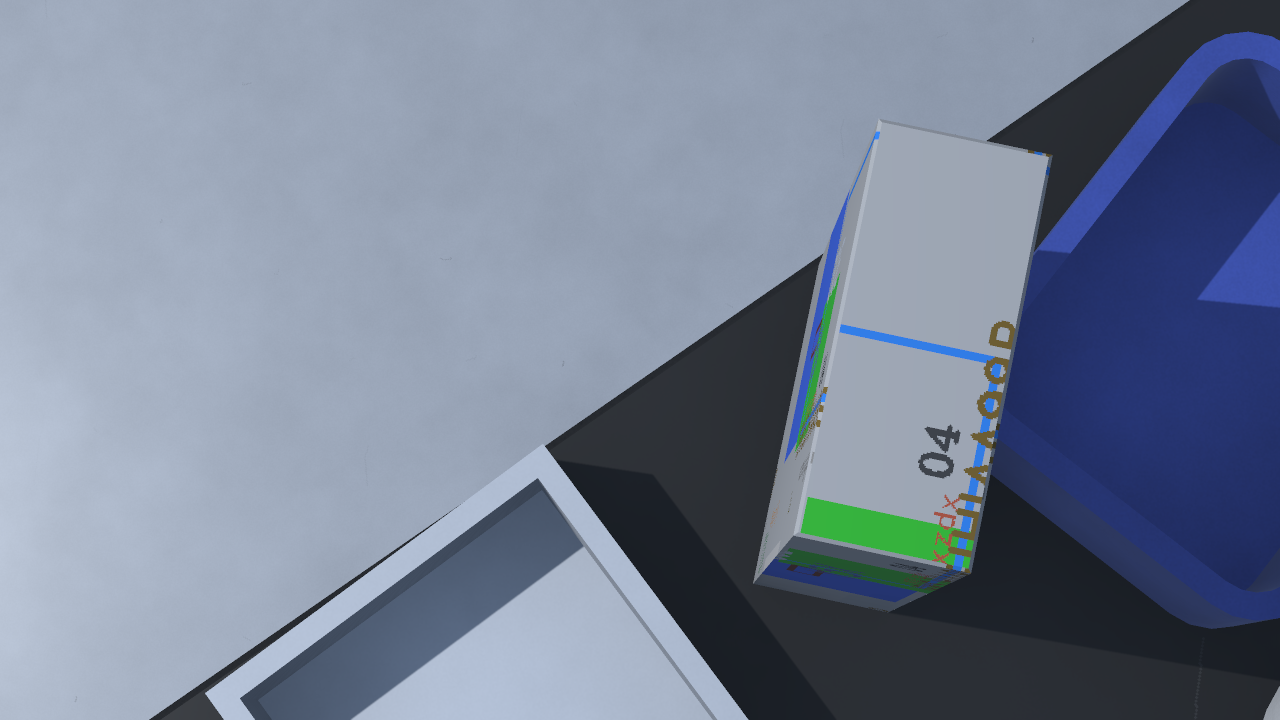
How far away does pixel 1251,320 sit from the point where this was shot, in meters? Round it.
0.7
How far away does pixel 348,570 sit from the point where this was shot, in meters? Round it.
1.4
Pixel 348,570 to the box at 904,370, how far, in meters? Round it.
0.8
